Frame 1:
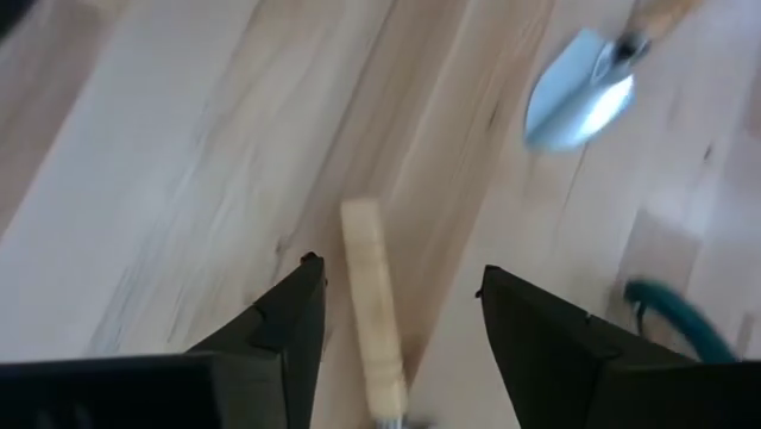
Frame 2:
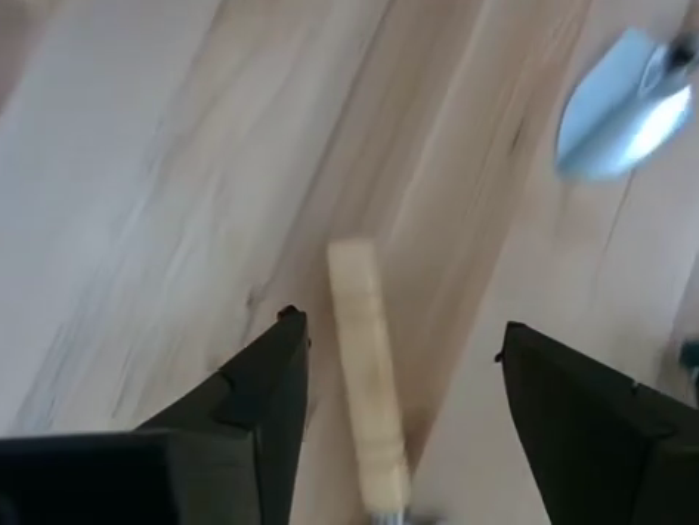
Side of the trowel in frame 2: right.
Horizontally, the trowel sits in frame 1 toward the right.
